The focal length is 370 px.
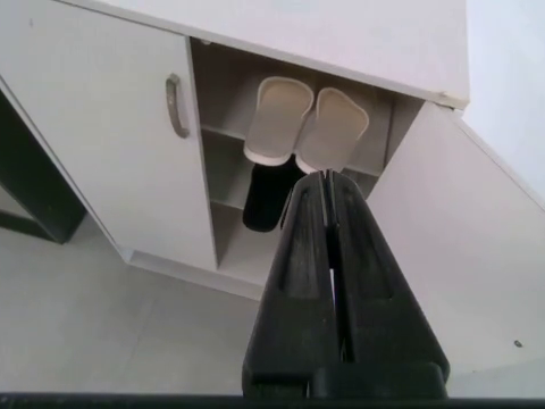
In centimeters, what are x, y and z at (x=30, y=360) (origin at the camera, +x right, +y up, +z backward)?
(-61.9, -40.0, -98.5)

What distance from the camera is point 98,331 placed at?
1021mm

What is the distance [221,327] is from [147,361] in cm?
20.7

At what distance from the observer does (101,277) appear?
42.70 inches

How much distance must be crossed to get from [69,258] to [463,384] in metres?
1.176

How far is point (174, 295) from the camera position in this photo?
1.060 meters

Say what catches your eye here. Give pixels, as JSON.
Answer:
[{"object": "cabinet", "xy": [312, 27]}, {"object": "black slippers", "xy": [263, 199]}, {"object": "white slippers", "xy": [330, 131]}]

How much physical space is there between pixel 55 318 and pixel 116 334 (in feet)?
0.568

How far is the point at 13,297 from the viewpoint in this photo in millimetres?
1057

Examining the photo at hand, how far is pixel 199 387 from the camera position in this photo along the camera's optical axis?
37.54 inches

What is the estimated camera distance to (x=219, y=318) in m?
1.035

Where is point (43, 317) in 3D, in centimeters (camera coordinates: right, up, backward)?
(-61.4, -30.5, -103.3)

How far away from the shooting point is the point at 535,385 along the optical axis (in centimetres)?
98.9

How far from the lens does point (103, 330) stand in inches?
40.25
